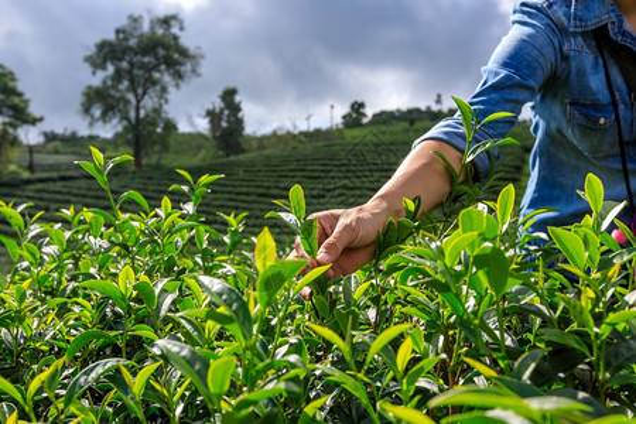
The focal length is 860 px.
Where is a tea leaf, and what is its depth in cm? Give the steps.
Position in the image: (187, 365)
Edge pixels: (164, 339), (212, 404)
Size in the image = √((212 - 164)² + (404 - 339)²) = 81 px
Physical size ≈ 7.5 cm
Distance = focal length × physical size / size in the image = 860 × 7.5 / 81 = 79.6 cm
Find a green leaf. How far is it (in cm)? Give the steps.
Position in the image: (482, 399)
Edge pixels: (433, 397), (536, 414)
Size in the image = √((536 - 433)² + (414 - 397)²) = 104 px
Physical size ≈ 8.5 cm
Distance = focal length × physical size / size in the image = 860 × 8.5 / 104 = 70.3 cm
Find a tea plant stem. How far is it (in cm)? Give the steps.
Position in the image: (502, 335)
Edge pixels: (498, 300), (506, 372)
Size in the image = √((506 - 498)² + (372 - 300)²) = 72 px
Physical size ≈ 7.2 cm
Distance = focal length × physical size / size in the image = 860 × 7.2 / 72 = 86.0 cm
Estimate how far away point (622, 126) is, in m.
1.847
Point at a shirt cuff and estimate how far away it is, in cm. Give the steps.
Position in the image: (460, 143)
Edge pixels: (434, 126), (498, 159)
Size in the image = √((498 - 434)² + (159 - 126)²) = 72 px
Physical size ≈ 12.3 cm
Distance = focal length × physical size / size in the image = 860 × 12.3 / 72 = 146.9 cm
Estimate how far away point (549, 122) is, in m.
1.911
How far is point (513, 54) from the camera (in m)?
1.667
